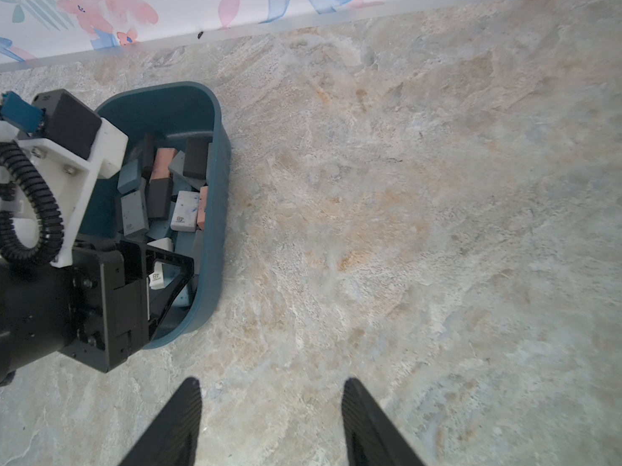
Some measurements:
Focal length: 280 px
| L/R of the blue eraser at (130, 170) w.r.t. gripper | left |
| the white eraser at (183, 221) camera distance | 12 inches |
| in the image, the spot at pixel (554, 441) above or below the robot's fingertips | below |
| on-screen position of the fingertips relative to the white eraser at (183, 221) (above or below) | below |
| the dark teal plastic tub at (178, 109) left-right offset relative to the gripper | left by 4 inches |
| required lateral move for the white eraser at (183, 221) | left |
